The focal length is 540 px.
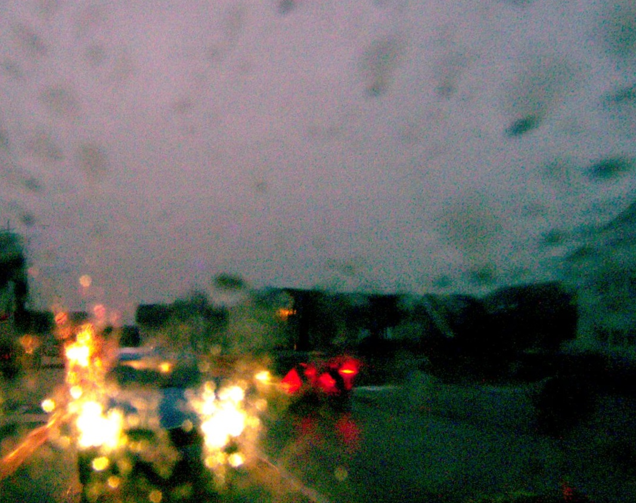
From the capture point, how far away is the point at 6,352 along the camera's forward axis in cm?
2025

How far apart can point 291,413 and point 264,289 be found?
204 ft

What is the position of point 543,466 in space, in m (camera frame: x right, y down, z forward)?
(1.43, 1.45, 4.02)

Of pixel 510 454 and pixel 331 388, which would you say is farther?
pixel 331 388

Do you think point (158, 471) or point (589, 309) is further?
point (589, 309)

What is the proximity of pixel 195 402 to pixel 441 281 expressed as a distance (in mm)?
16424

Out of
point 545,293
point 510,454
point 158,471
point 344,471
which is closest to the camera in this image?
point 510,454

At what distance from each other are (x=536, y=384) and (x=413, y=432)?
17178mm

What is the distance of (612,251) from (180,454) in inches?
1343

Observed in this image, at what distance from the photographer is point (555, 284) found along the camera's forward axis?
57.8 metres

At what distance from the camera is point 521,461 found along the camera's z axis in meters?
4.05

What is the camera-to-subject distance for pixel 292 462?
7.88 m

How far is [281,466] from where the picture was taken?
7643mm

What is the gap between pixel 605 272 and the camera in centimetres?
3546

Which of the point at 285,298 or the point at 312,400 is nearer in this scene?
the point at 312,400

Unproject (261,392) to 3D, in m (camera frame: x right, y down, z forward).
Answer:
(-2.08, 5.14, 19.93)

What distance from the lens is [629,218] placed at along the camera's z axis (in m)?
34.7

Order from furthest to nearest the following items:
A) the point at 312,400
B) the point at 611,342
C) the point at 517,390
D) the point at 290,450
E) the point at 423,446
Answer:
1. the point at 611,342
2. the point at 517,390
3. the point at 312,400
4. the point at 423,446
5. the point at 290,450

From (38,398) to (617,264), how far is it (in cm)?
3112

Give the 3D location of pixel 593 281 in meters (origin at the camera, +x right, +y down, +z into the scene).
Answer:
(14.20, 2.08, 35.93)

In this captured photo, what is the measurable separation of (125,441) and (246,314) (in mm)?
70885

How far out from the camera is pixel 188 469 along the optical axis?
525 cm

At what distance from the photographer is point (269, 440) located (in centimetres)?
984
